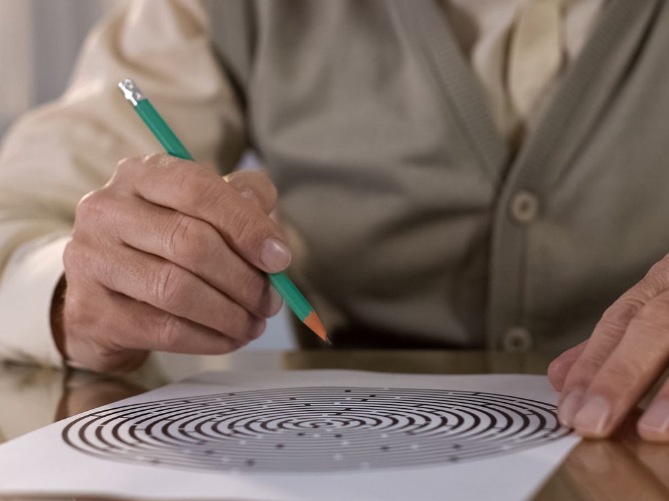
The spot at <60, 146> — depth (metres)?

Approximately 0.944 metres.

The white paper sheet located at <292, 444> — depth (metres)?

Approximately 0.573 metres.

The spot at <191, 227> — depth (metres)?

Approximately 0.675 metres.

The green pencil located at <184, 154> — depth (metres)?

Approximately 0.736 metres.

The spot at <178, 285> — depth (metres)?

Approximately 0.684 metres.

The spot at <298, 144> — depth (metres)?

Approximately 0.985 metres.

